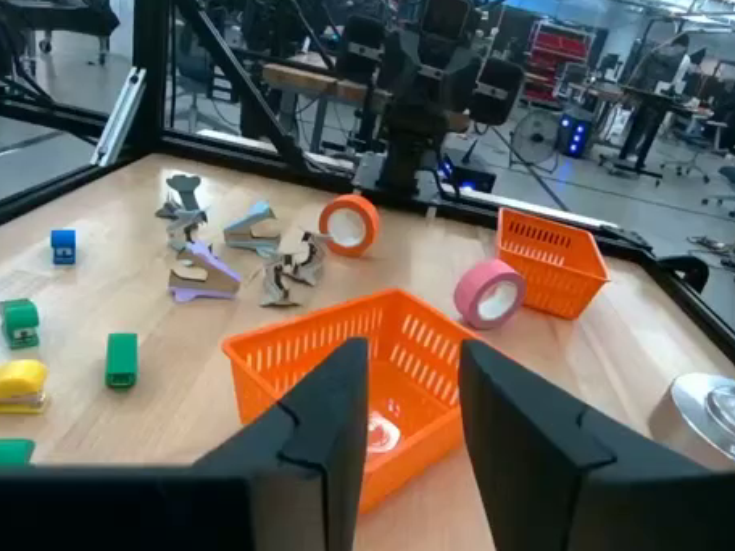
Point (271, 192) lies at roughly 0.683 metres from the camera.
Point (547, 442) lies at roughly 0.064 metres from the camera.
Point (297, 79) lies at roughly 1.778 metres from the camera.
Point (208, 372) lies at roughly 0.345 metres from the camera.
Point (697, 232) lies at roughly 3.357 metres from the camera.
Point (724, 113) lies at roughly 3.759 metres from the camera.
